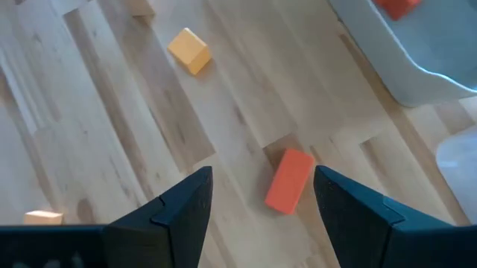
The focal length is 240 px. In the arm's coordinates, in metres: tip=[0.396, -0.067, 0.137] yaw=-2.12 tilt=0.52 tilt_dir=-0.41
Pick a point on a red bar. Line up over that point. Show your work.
Red bar: pixel (289, 179)
Where the gripper would land: (264, 173)
Gap right in the picture ~ 0.023 m
Gap up in the picture ~ -0.006 m
Picture right, in the arm's axes = (cos(yaw), sin(yaw)) = (cos(-2.12), sin(-2.12)) = (-0.522, -0.853)
Picture up, in the arm's axes = (-sin(yaw), cos(yaw)) = (0.853, -0.522)
Move = gap right * picture right + gap up * picture up = 0.023 * (-0.522, -0.853) + (-0.006) * (0.853, -0.522) = (-0.017, -0.016) m
Target = tip + move = (0.396, -0.067) + (-0.017, -0.016) = (0.379, -0.083) m
Length of the move = sqrt((-0.017)**2 + (-0.016)**2) = 0.023 m
Lined up before moving (within 0.02 m)? 0.023 >= 0.02, so no
